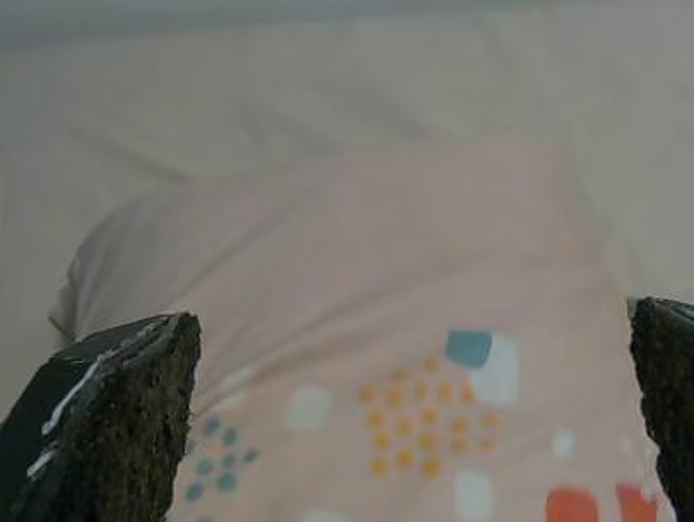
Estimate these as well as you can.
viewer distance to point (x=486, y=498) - 26 cm
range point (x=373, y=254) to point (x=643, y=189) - 37 cm
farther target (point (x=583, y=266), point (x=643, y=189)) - Point (x=643, y=189)
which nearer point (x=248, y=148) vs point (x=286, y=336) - Point (x=286, y=336)
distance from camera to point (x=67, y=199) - 64 cm
